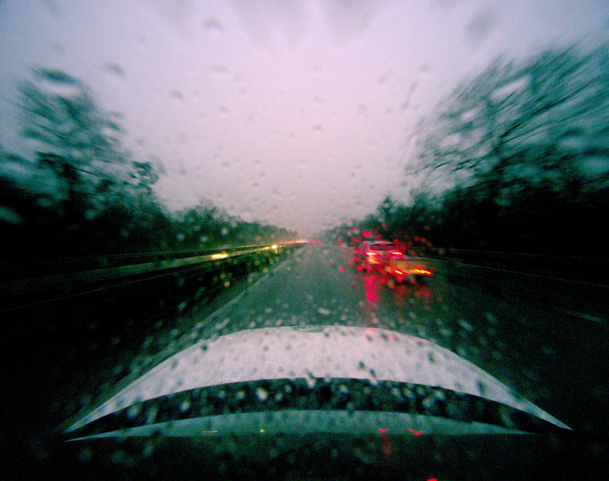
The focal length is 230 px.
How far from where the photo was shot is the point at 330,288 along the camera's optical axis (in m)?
7.33

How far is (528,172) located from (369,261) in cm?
3022

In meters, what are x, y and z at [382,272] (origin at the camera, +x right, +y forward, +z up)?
(3.26, 10.04, -1.45)

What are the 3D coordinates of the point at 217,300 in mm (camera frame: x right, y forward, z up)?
(-2414, 6050, -1593)

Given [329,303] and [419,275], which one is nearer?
[329,303]

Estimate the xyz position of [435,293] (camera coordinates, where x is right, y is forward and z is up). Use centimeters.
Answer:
(386, 694, -164)

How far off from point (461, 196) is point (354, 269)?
23847mm

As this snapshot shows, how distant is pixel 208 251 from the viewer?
898cm

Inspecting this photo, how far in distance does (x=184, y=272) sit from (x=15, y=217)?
30601 millimetres

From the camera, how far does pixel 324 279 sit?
8974 millimetres

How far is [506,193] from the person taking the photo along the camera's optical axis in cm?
2701

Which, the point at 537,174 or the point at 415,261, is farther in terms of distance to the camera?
the point at 537,174

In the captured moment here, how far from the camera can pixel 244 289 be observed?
23.8 feet

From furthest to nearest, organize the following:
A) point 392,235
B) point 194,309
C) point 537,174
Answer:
1. point 537,174
2. point 392,235
3. point 194,309

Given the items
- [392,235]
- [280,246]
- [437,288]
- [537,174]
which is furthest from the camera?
[280,246]

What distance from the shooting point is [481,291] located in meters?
6.47

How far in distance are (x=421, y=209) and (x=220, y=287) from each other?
690cm

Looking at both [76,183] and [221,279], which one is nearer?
[221,279]

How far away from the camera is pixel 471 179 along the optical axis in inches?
1085

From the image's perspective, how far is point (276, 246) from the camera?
88.9ft

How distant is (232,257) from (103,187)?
105 feet

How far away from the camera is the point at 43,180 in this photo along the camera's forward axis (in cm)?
2583

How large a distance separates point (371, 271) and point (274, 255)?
9822mm
